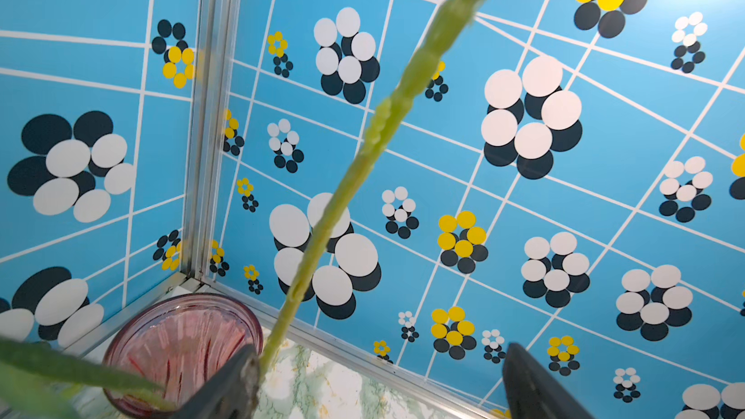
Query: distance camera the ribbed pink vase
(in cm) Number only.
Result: 24.4
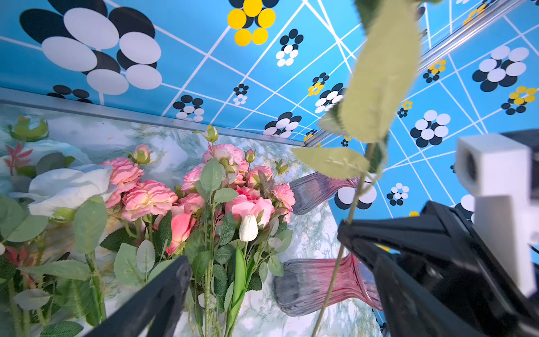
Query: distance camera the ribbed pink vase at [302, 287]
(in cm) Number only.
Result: 37.9
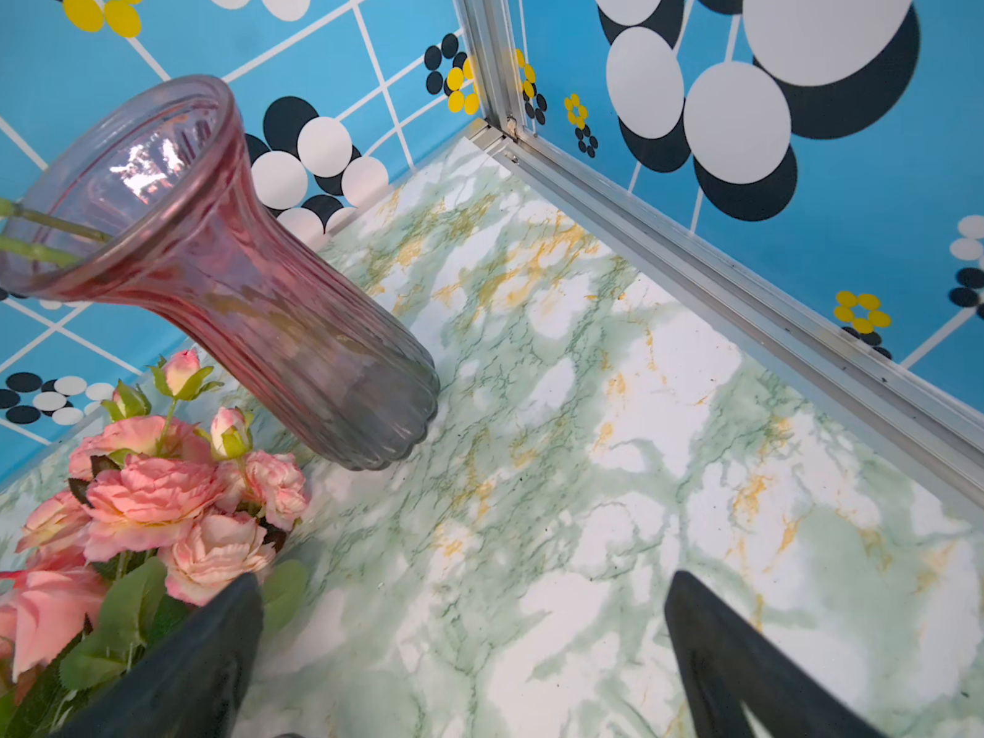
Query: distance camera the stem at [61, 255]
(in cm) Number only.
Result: 13.7
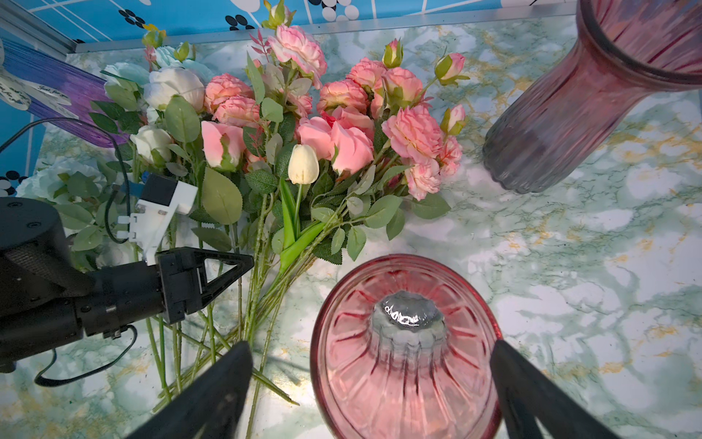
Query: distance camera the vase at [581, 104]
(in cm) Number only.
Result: 18.7
